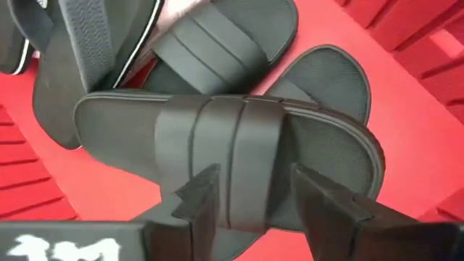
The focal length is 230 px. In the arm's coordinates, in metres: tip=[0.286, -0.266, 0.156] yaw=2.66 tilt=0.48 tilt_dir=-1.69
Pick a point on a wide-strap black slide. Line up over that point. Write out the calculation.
Wide-strap black slide: at (225, 138)
Where the gripper would land: (258, 169)
Offset right in the image ~ -0.018 m
Offset up in the image ~ 0.017 m
Image right, in the arm's axes = (cos(yaw), sin(yaw)) = (cos(2.66), sin(2.66)) = (-0.886, 0.463)
Image up, in the arm's axes = (-sin(yaw), cos(yaw)) = (-0.463, -0.886)
Move = offset right * image right + offset up * image up = -0.018 * (-0.886, 0.463) + 0.017 * (-0.463, -0.886) = (0.008, -0.023) m
Target = tip + move = (0.286, -0.266) + (0.008, -0.023) = (0.294, -0.289) m
Length of the move = sqrt(0.008**2 + (-0.023)**2) = 0.024 m
Lined up before moving (within 0.02 m)? 0.024 >= 0.02, so no
